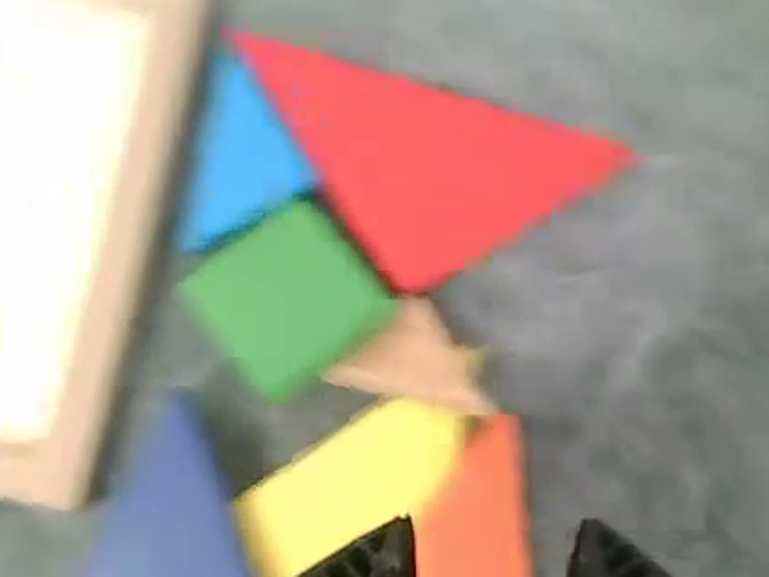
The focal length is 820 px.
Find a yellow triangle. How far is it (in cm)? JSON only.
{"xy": [375, 473], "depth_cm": 18.4}
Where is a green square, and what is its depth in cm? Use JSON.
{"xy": [287, 296], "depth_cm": 18.0}
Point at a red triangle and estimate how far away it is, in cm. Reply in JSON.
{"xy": [438, 175], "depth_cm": 19.0}
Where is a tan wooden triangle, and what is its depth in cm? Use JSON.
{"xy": [411, 359], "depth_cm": 18.4}
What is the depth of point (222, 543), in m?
0.177
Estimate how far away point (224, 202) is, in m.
0.178
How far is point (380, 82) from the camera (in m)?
0.188
